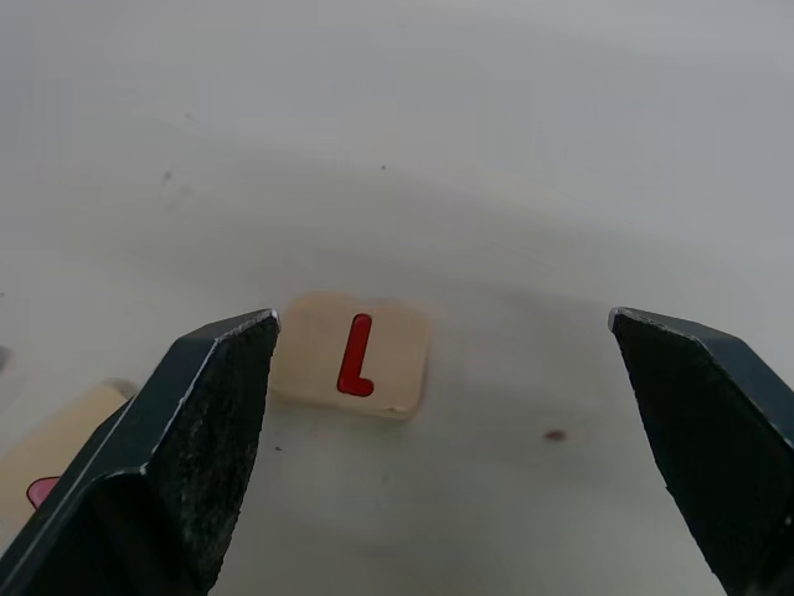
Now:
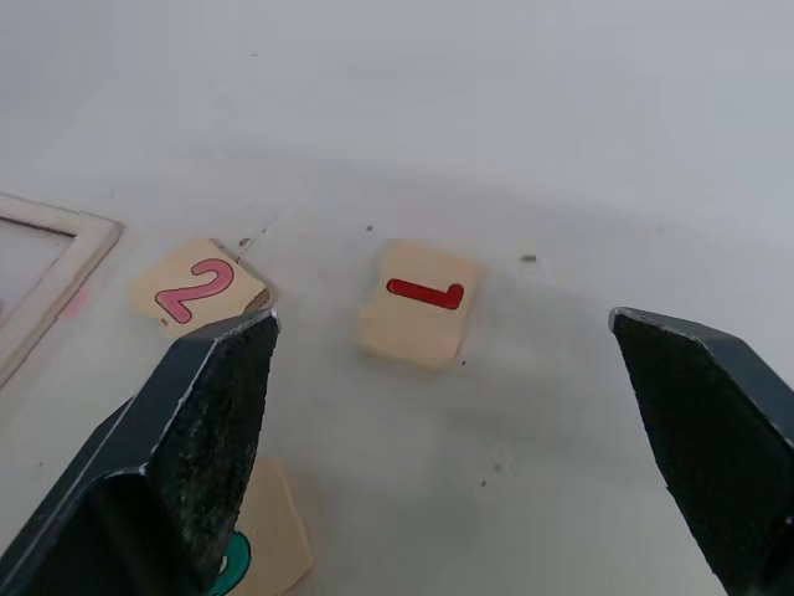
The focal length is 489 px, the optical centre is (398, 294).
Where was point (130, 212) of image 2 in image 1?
[17, 337]
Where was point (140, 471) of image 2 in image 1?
on the gripper
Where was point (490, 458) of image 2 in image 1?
out of view
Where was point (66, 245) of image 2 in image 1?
out of view
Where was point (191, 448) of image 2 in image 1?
on the gripper
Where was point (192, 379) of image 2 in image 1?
on the gripper
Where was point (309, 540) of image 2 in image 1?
out of view
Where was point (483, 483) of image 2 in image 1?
out of view
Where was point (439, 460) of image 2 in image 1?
out of view
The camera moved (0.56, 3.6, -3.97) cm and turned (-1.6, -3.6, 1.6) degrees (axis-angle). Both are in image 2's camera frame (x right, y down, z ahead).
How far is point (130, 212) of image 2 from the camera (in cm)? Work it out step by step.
Same point in image 1: (17, 337)
Lens distortion: small
Without the rotation = (17, 337) rotated by (1.6, 3.6, -1.6) degrees = (66, 331)
Shift in y = 331 − 212 = 119 px
Pixels from centre = 331 − 294 = 37 px
Depth = (focal length × move down − pixels from centre × move ahead) ÷ shift = (489 × 3.6 − 37 × (-3.97)) ÷ 119 = (1760.4 − (-146.89)) ÷ 119 = 1907.29 ÷ 119 = 16.0 cm
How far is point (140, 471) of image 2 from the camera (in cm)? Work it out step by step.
Same point in image 1: it moves with the camera, so can't triangulate
Depth ≈ 5.5 cm
